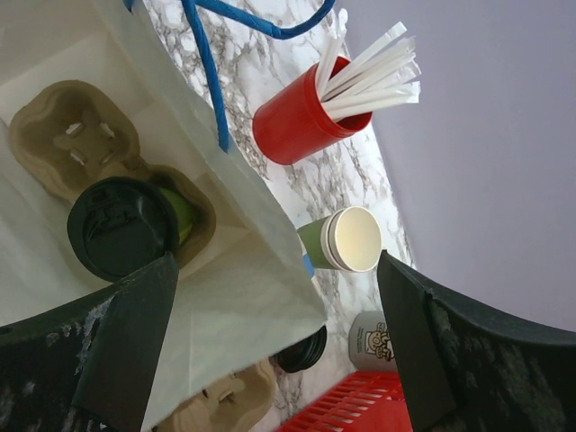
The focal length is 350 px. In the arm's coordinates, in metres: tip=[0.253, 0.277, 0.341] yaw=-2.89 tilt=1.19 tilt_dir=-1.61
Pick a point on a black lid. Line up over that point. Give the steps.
Black lid: at (122, 222)
Going straight down, the gripper lands at: (120, 287)
Gap right in the image ≈ -0.029 m
Gap up in the image ≈ 0.047 m
Image right, in the arm's axes = (cos(yaw), sin(yaw)) = (cos(-2.89), sin(-2.89)) = (-0.969, -0.249)
Image up, in the arm's axes = (-sin(yaw), cos(yaw)) = (0.249, -0.969)
Move = gap right · image right + gap up · image up = -0.029 · (-0.969, -0.249) + 0.047 · (0.249, -0.969) = (0.040, -0.038) m
Goal = tip + move = (0.253, 0.277) + (0.040, -0.038) = (0.293, 0.239) m
Distance to move = √(0.040² + (-0.038)²) = 0.055 m
Lined up before the move (within 0.02 m)? 0.055 ≥ 0.02, so no
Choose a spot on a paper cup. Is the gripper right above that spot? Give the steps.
Paper cup: at (355, 234)
Going straight down, the gripper lands at: (120, 287)
Gap right in the image ≈ 0.259 m
Gap up in the image ≈ 0.070 m
Image right, in the arm's axes = (cos(yaw), sin(yaw)) = (cos(-2.89), sin(-2.89)) = (-0.969, -0.249)
Image up, in the arm's axes = (-sin(yaw), cos(yaw)) = (0.249, -0.969)
Move = gap right · image right + gap up · image up = 0.259 · (-0.969, -0.249) + 0.070 · (0.249, -0.969) = (-0.234, -0.132) m
Goal = tip + move = (0.253, 0.277) + (-0.234, -0.132) = (0.019, 0.145) m
Distance to move = √((-0.234)² + (-0.132)²) = 0.269 m
Lined up (within 0.02 m)? 0.269 ≥ 0.02, so no
